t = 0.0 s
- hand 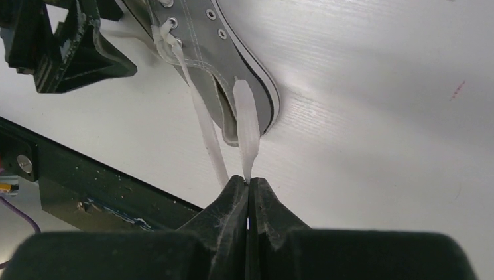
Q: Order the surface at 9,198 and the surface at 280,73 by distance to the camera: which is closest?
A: surface at 280,73
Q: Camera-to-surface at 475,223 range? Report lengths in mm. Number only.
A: 242
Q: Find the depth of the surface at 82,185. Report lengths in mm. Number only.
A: 418
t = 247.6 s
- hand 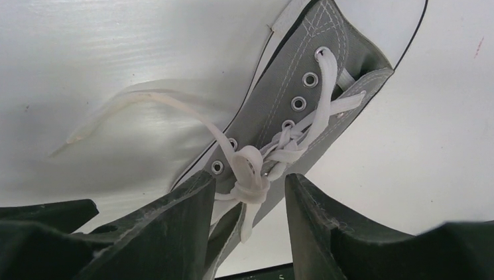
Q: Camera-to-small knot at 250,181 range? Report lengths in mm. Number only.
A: 162
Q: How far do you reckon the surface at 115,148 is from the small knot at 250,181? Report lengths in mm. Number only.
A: 111
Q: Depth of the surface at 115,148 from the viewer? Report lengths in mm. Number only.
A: 211
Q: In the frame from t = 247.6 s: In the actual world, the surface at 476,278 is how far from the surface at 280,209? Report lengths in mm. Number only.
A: 245
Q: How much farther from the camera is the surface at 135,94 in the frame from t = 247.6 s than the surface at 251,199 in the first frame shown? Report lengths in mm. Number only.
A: 86
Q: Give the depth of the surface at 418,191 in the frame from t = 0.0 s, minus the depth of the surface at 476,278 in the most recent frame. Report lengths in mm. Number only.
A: 223
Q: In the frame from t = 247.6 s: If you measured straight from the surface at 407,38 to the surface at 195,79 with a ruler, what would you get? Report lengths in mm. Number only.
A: 166
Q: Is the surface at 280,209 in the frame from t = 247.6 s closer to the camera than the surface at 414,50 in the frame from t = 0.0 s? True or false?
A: false
